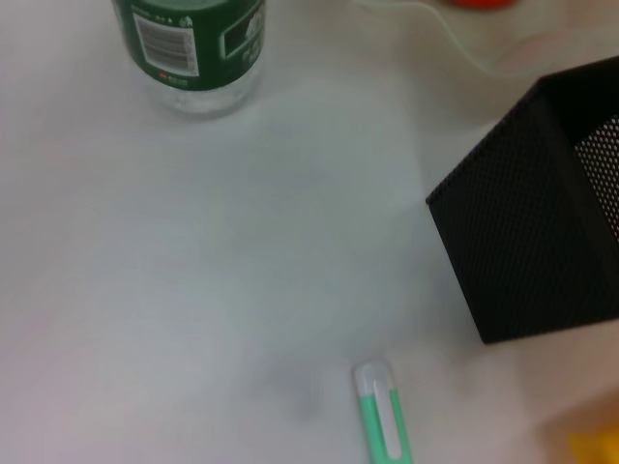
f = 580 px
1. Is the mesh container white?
No, the mesh container is black.
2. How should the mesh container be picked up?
Grip one wall by its rim.
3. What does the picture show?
A pale tabletop holds a black mesh container, a clear container with a green label, and a green and white stick-like object, with a red item and something yellow partly visible at the edges.
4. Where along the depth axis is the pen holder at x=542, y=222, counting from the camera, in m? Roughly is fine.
0.19
